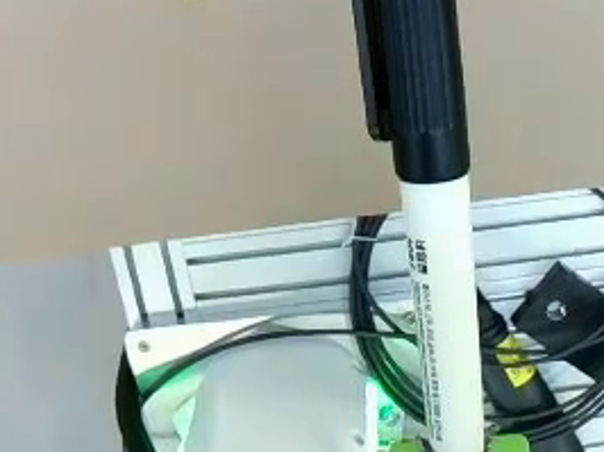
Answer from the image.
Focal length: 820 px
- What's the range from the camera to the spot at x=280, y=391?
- 0.582 m.
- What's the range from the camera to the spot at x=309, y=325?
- 0.618 m.
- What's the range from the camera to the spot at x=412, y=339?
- 0.609 m.
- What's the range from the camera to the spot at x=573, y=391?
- 0.615 m.
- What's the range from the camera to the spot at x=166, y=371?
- 0.638 m.
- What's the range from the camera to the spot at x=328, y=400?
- 0.584 m.
